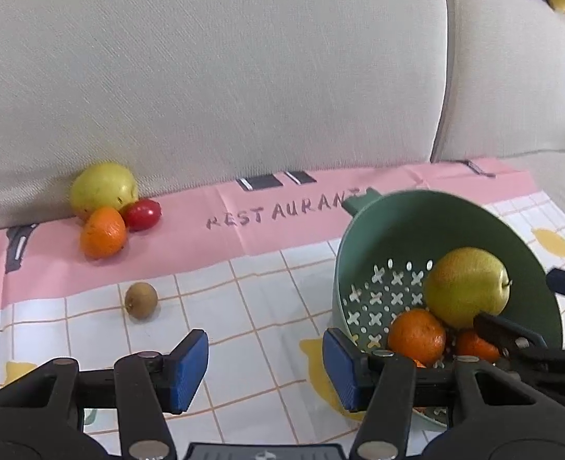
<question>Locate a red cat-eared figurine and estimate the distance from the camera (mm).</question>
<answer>I can't tell, because I don't see any red cat-eared figurine.</answer>
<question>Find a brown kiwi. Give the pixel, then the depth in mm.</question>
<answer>(142,299), 280 mm</answer>
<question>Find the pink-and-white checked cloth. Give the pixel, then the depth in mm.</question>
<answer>(263,303), 313 mm</answer>
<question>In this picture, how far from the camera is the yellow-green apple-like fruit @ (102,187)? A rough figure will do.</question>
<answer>333 mm.</answer>
